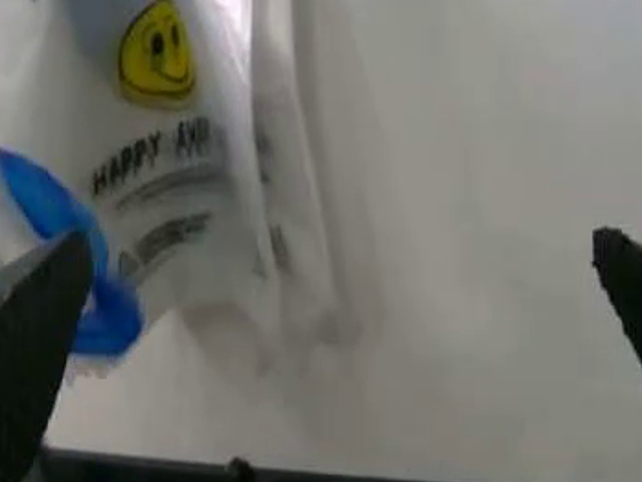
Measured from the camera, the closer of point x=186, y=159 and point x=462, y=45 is point x=462, y=45.
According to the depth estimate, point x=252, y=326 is 55.5 cm from the camera.
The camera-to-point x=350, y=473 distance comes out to 56.1 cm.
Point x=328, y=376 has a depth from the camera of 53.8 cm.
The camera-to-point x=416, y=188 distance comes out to 45.6 cm.
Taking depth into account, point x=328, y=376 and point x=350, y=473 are 7.8 cm apart.
